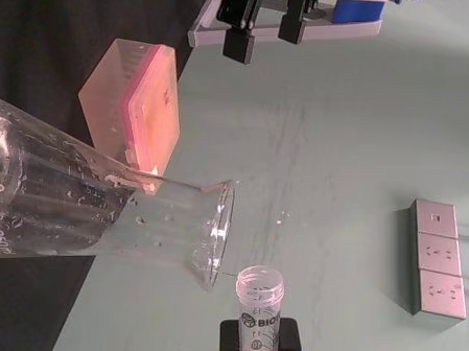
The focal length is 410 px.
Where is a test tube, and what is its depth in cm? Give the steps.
Location: (258, 327)
Opposite edges: (239, 340), (278, 340)
Apparent size = 278 - 239 = 39 px
Actual size ≈ 1.4 cm
Depth = focal length × actual size / apparent size = 410 × 1.4 / 39 = 14.7 cm
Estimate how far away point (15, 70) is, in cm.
24.2
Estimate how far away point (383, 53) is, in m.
1.196
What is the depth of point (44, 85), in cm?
27.6
